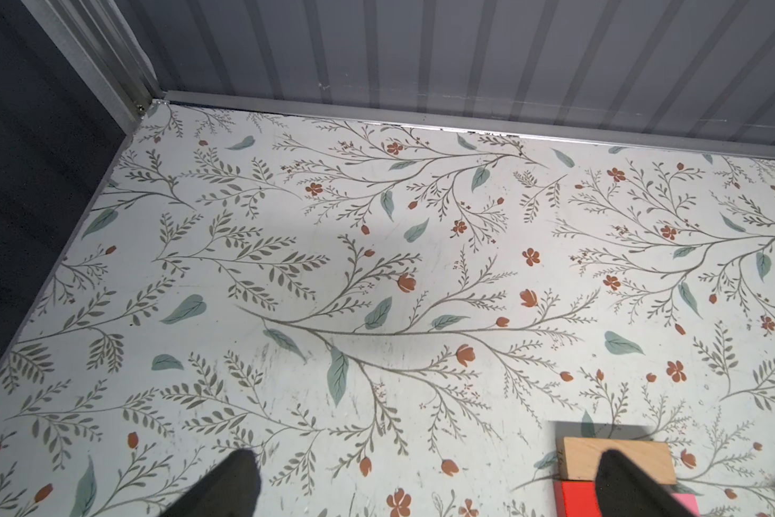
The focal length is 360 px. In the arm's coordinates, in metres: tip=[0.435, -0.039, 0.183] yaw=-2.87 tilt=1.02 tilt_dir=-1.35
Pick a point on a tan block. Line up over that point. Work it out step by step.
Tan block: pixel (582, 452)
Where the gripper would land: (402, 483)
Error right in the image ≈ 0.121 m
Error up in the image ≈ 0.017 m
Image right, in the arm's axes = (cos(yaw), sin(yaw)) = (cos(-2.87), sin(-2.87)) = (-0.963, -0.268)
Image up, in the arm's axes = (-sin(yaw), cos(yaw)) = (0.268, -0.963)
Move = error right * image right + error up * image up = 0.121 * (-0.963, -0.268) + 0.017 * (0.268, -0.963) = (-0.112, -0.049) m
New position = tip + move = (0.435, -0.039) + (-0.112, -0.049) = (0.323, -0.088) m
Length of the move = sqrt((-0.112)^2 + (-0.049)^2) = 0.122 m
Lined up already (within 0.02 m)? 0.122 >= 0.02, so no
